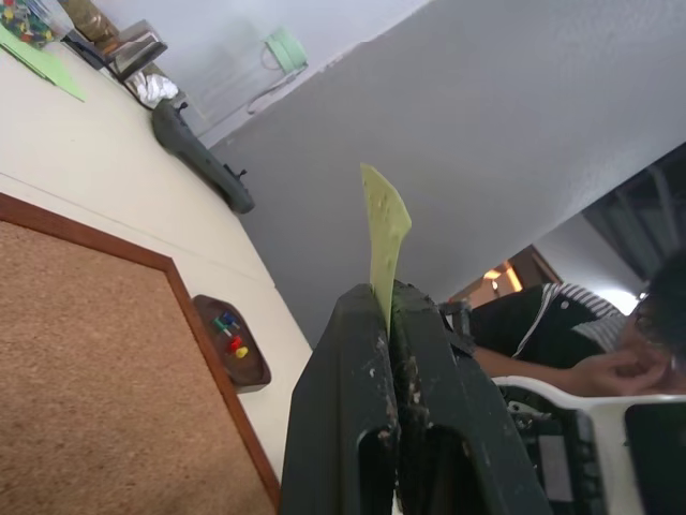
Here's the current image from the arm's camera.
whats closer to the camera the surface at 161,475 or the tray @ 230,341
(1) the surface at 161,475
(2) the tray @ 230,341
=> 1
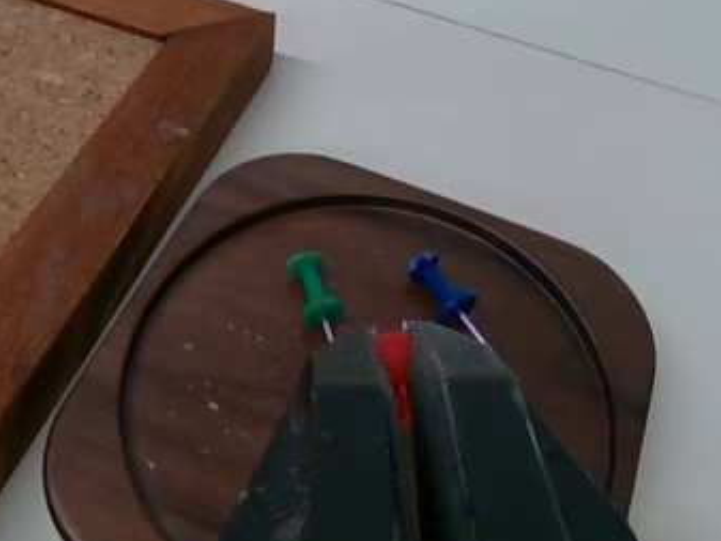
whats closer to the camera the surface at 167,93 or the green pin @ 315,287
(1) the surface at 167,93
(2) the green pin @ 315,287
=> 2
